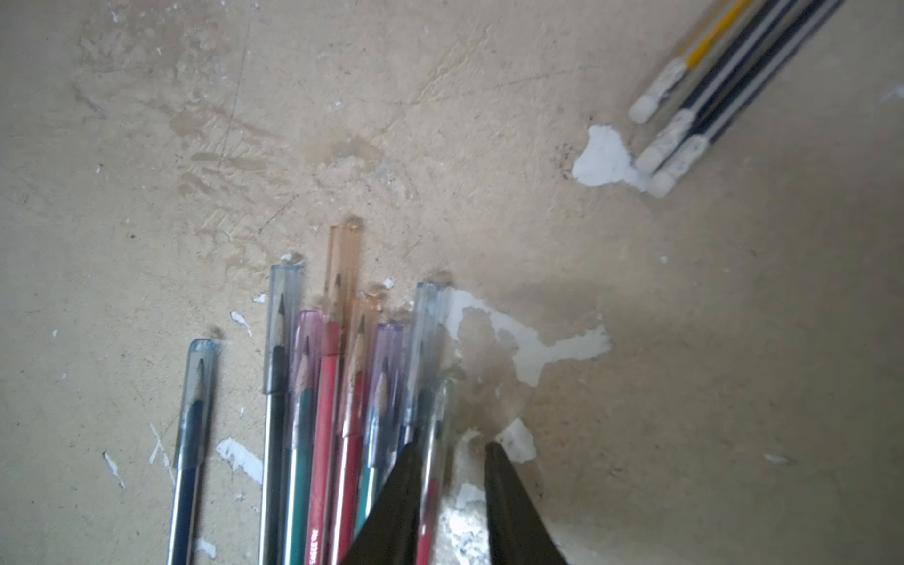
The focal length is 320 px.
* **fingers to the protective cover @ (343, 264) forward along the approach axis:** 0.049 metres
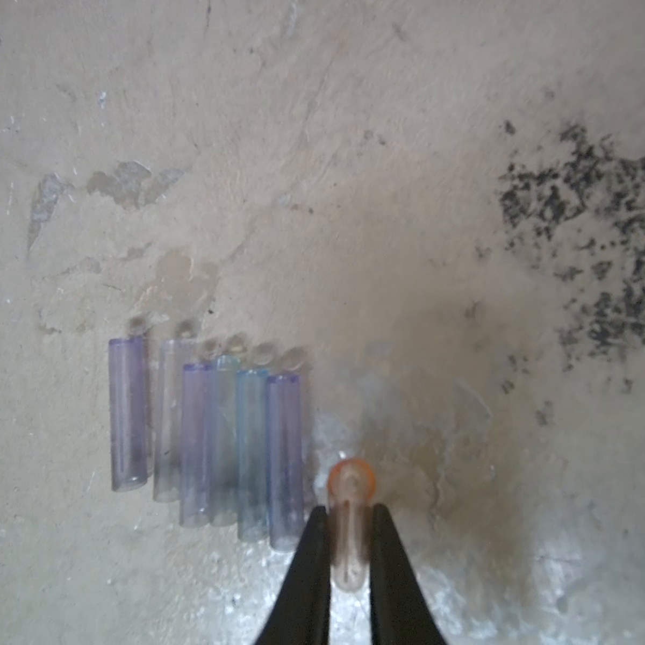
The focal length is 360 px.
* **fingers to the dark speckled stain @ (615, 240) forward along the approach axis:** 0.030 metres
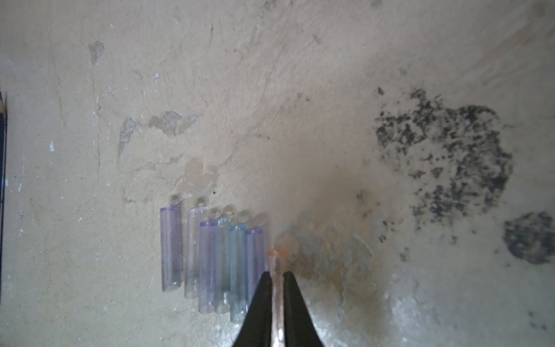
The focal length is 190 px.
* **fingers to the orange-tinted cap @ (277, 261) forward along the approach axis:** 0.012 metres
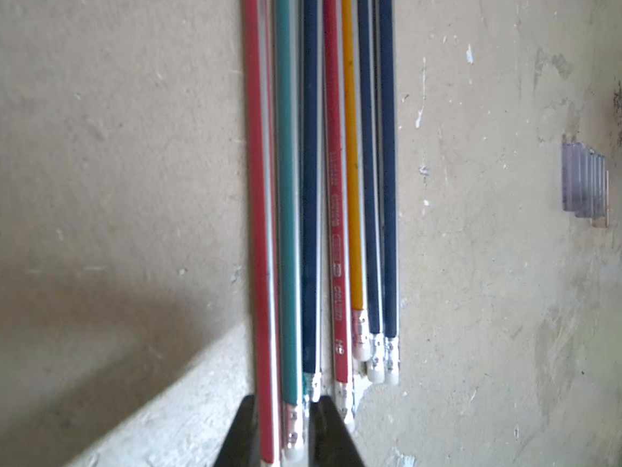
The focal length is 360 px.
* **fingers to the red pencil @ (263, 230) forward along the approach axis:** 0.039 metres
